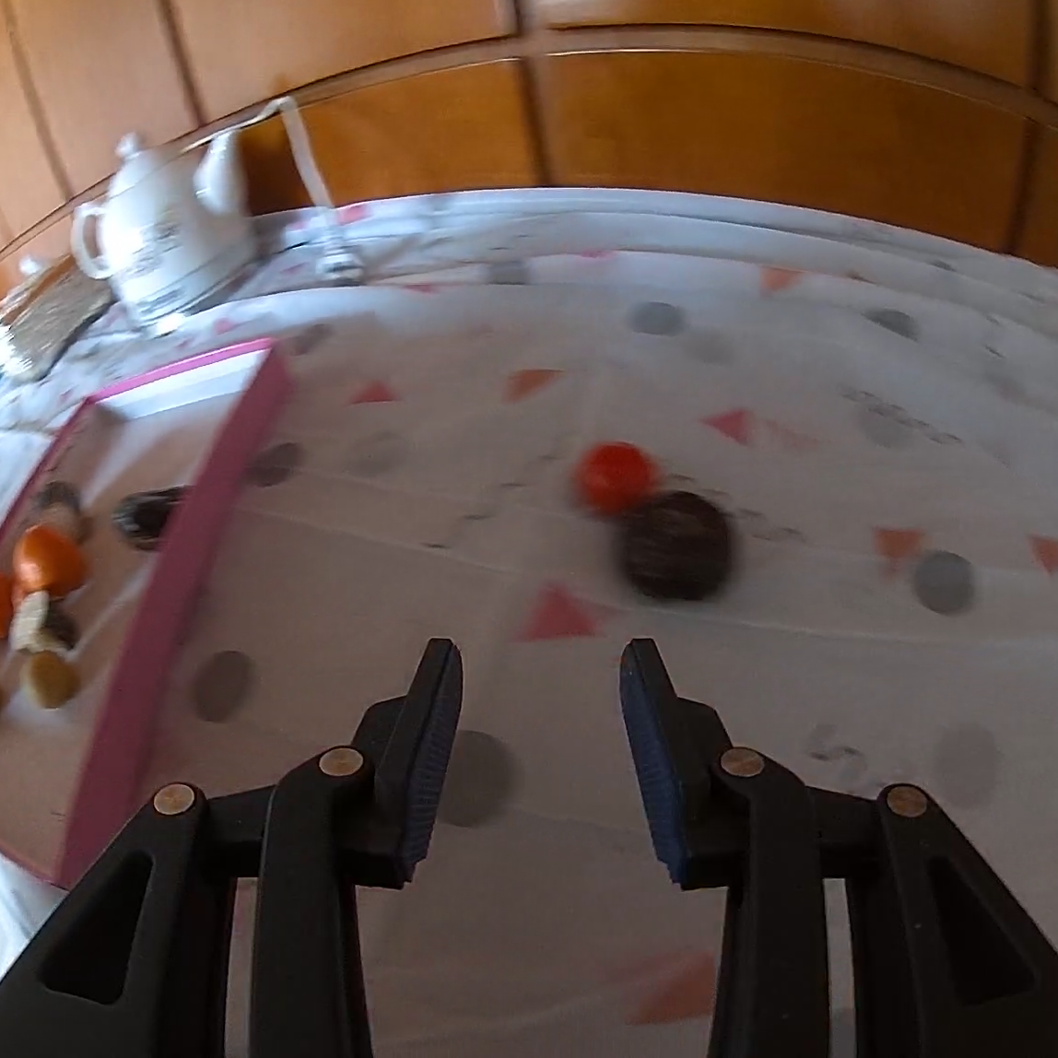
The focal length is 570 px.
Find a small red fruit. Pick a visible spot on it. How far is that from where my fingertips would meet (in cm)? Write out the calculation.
Where the fingertips would meet: pixel (543, 658), depth ≈ 12.9 cm
Small red fruit: pixel (615, 476), depth ≈ 21.0 cm
Ahead = object depth - fingertip depth = 21.0 - 12.9 = 8.1 cm
Right of the fingertips ≈ 2.7 cm
Down from the fingertips ≈ -4.6 cm
Distance = √(ahead² + right² + down²) = √(8.1² + 2.7² + (-4.6)²) = 9.7 cm
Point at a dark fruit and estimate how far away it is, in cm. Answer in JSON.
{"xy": [677, 546], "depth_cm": 18.4}
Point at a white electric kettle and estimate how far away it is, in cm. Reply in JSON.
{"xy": [170, 238], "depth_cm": 37.9}
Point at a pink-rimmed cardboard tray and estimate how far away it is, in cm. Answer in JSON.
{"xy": [203, 523], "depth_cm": 21.9}
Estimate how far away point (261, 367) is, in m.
0.273
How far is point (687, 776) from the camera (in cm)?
7.4
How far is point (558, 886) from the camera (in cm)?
13.2
